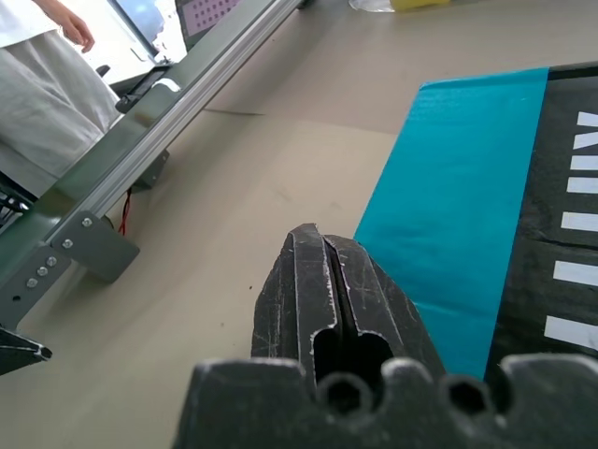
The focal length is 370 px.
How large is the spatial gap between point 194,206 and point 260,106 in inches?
5.79

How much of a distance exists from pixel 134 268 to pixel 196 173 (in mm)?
120

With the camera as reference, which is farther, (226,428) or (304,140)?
(304,140)

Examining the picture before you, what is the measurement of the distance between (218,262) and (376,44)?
285 millimetres

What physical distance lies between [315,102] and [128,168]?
7.60 inches

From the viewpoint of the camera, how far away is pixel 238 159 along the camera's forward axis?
0.38 meters

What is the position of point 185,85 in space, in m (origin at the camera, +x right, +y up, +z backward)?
(-0.111, 0.139, -0.372)

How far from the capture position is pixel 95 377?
28.0 cm

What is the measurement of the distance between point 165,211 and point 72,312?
0.13 metres

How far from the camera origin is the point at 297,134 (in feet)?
1.17

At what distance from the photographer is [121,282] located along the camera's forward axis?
339 millimetres

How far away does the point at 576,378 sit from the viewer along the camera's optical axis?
0.05 m

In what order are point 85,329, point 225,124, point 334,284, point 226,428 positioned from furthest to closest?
1. point 225,124
2. point 85,329
3. point 334,284
4. point 226,428

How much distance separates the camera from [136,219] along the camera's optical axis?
39.6 cm

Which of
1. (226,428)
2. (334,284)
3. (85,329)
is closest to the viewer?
(226,428)

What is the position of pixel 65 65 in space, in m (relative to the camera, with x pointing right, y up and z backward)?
(-0.677, 0.464, -1.077)

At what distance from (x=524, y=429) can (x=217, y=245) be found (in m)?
0.28

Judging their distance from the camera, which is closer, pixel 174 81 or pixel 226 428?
pixel 226 428

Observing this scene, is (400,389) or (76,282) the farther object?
(76,282)

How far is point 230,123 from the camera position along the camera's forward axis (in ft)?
1.43

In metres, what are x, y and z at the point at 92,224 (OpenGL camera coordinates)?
(-0.175, -0.001, -0.317)

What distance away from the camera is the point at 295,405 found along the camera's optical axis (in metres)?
0.05

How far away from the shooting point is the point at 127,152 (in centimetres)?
33.8
